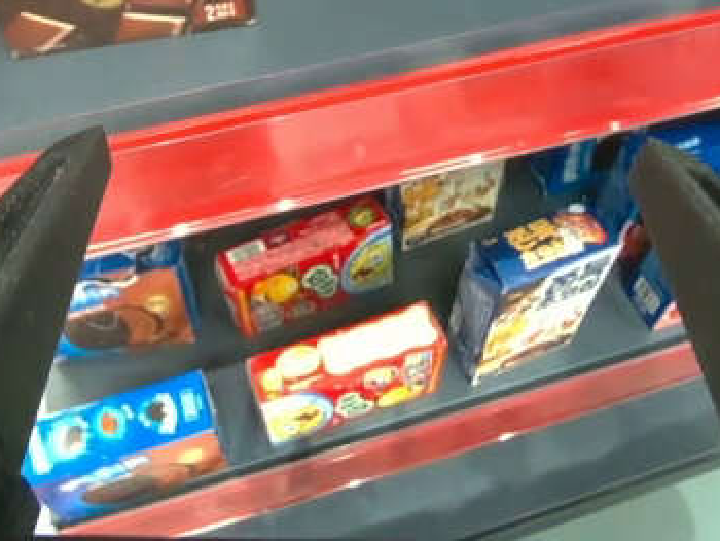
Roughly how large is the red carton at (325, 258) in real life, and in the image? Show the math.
True size ≈ 15.6 cm
Opposite edges: (227, 296), (389, 234)
Size in pixels = sqrt((389 - 227)^2 + (296 - 234)^2) = 173 px
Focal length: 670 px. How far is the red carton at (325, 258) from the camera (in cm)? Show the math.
Distance = focal length * true size / size in pixels = 670 * 15.6 / 173 = 60.4 cm
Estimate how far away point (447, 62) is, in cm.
26.6
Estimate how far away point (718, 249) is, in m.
0.099
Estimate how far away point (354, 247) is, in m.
0.606
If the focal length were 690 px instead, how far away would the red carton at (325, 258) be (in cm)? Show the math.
Distance = focal length * true size / size in pixels = 690 * 15.6 / 173 = 62.2 cm
